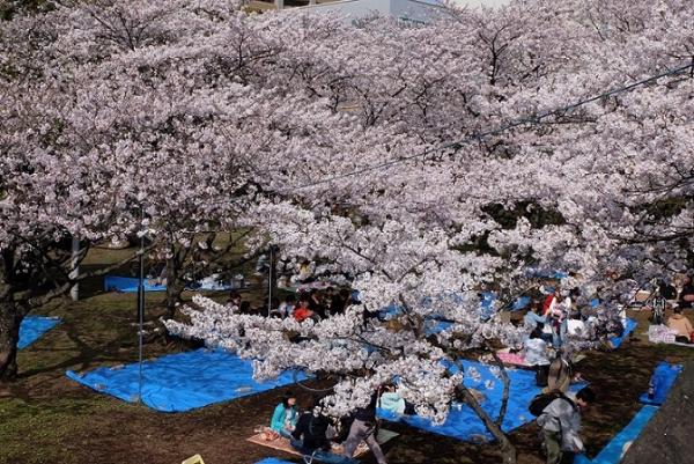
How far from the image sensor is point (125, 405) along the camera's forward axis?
40.0ft

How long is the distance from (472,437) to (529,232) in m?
3.30

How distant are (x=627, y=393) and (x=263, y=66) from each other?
1357 cm

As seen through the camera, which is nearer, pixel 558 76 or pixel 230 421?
pixel 230 421

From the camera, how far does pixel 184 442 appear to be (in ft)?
35.3

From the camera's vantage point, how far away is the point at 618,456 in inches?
407

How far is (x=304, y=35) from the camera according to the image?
2239 cm

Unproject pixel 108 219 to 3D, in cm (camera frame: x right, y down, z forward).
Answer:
(-426, -23, 1265)

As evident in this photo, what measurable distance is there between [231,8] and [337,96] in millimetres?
4506

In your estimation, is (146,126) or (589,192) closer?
(589,192)

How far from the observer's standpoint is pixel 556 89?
19.0 m

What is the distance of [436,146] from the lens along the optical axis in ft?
73.4

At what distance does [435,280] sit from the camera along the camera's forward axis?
27.0ft

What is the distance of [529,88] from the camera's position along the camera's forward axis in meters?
23.6

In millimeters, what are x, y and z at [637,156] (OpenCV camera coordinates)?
(4074, -1053, 9930)

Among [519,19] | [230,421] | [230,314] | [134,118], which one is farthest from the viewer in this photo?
[519,19]

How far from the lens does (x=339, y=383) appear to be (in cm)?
820

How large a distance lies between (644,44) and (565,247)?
703 centimetres

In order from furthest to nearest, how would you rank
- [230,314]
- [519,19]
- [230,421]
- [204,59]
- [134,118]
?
[519,19] > [204,59] > [134,118] > [230,421] > [230,314]

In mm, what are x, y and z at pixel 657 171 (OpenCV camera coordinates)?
(3956, -766, 9031)

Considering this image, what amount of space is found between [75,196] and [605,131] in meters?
9.44

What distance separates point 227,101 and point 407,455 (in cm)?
964

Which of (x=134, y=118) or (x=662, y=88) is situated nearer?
(x=662, y=88)
